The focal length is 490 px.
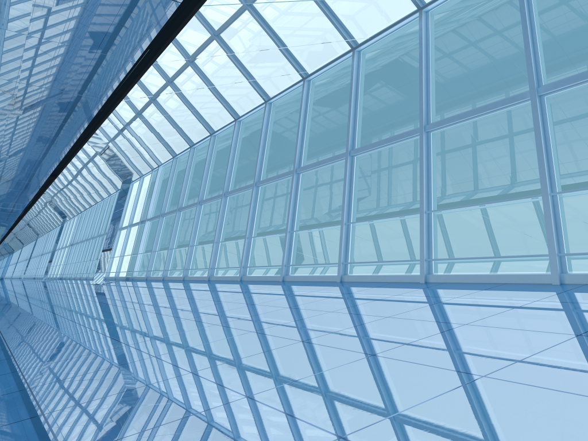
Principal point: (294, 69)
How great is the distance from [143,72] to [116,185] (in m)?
18.4

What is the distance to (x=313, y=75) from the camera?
1181 cm

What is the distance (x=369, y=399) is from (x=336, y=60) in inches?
341

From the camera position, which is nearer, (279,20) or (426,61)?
(279,20)

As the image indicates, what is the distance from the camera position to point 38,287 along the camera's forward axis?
24.1 metres

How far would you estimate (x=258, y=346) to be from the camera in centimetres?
429

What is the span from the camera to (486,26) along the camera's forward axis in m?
59.1

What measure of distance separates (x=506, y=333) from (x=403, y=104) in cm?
5013

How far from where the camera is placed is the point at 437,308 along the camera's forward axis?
4867mm

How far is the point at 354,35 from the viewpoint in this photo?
9.35 m

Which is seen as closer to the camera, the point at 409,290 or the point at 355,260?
the point at 409,290

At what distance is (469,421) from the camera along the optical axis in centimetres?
218

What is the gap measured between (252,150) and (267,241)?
7.26 metres

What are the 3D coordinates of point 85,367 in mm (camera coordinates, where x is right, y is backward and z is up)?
(-1894, -4423, -2713)

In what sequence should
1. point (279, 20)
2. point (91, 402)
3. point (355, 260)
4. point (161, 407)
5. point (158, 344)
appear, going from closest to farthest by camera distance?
1. point (161, 407)
2. point (91, 402)
3. point (158, 344)
4. point (279, 20)
5. point (355, 260)

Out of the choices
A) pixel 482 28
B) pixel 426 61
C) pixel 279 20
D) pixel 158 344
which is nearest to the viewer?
pixel 158 344

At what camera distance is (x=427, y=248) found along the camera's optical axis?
7.10 meters

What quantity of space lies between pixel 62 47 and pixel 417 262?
45.9 meters

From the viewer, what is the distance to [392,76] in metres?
53.4

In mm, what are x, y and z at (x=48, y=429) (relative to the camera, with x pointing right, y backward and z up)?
(-1444, -2859, -2122)

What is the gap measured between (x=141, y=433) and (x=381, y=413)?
4.20 feet

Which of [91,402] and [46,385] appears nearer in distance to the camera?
[91,402]

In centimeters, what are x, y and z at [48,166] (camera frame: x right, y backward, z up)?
(-699, -1384, -277)
